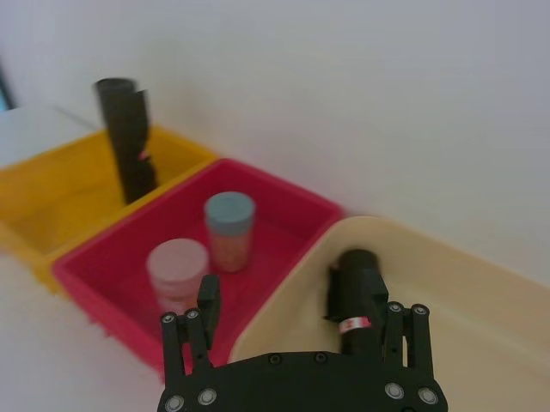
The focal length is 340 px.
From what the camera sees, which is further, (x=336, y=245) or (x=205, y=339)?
(x=336, y=245)

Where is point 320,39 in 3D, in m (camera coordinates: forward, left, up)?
(0.322, -0.042, 0.160)

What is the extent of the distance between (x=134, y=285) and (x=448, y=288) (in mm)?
338

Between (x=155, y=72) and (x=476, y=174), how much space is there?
0.410 m

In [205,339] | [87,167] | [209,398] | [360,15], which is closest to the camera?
[209,398]

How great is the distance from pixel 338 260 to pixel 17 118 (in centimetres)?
63.2

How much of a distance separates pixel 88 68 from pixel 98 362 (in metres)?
0.444

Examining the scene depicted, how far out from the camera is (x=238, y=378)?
0.355 ft

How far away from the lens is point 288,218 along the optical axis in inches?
17.48

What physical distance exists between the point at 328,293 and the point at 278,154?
0.179 metres

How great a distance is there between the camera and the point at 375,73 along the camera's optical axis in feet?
1.024

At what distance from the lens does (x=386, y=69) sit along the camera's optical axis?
0.306 m

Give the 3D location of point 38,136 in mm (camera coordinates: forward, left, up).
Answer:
(582, 415, 123)

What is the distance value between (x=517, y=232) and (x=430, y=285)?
99 millimetres

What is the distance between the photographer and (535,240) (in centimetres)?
31.7

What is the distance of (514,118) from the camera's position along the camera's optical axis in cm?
27.4

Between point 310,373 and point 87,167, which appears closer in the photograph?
point 310,373

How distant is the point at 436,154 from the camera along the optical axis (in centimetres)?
32.4

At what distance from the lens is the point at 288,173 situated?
43.4 centimetres

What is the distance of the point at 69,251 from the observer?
32.3 cm

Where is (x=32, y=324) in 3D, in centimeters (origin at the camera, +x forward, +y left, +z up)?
(32.9, 24.0, -11.7)

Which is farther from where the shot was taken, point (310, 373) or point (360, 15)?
point (360, 15)

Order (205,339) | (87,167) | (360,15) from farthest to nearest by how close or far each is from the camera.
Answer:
1. (87,167)
2. (360,15)
3. (205,339)
